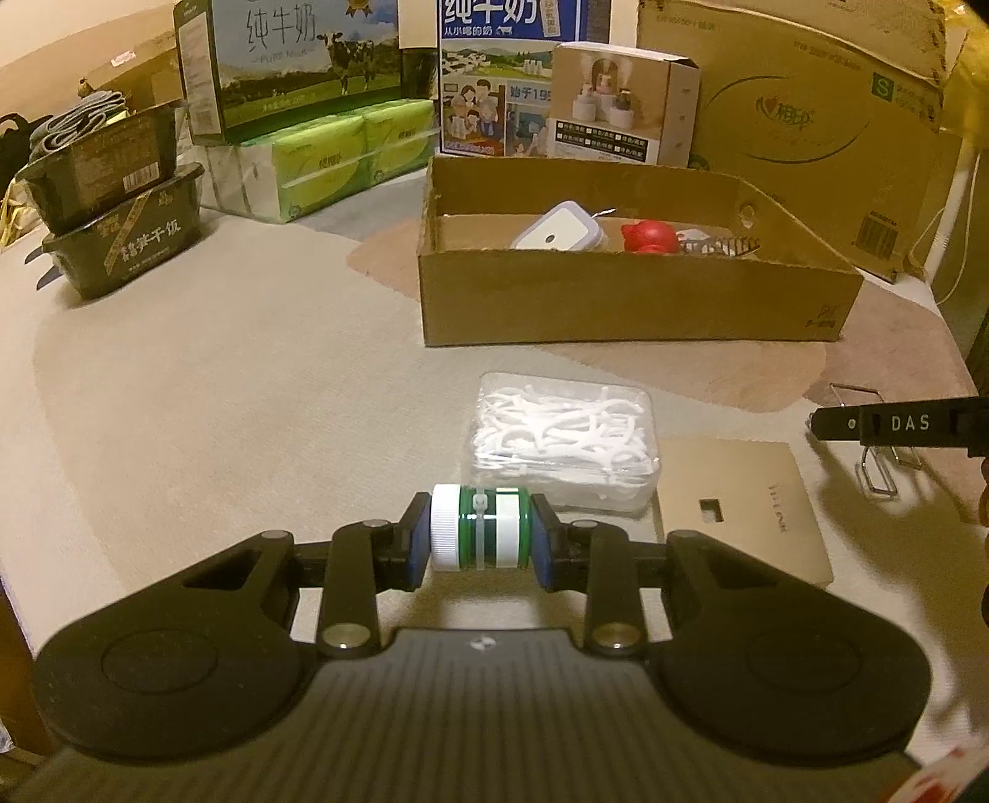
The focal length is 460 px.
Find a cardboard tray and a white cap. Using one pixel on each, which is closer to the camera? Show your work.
Cardboard tray: pixel (482, 291), depth ~ 25.1 cm
White cap: pixel (444, 511), depth ~ 13.2 cm
Depths: 13.2 < 25.1
Closer: white cap
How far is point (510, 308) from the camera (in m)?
0.260
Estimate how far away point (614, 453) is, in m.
0.185
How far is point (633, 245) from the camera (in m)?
0.326
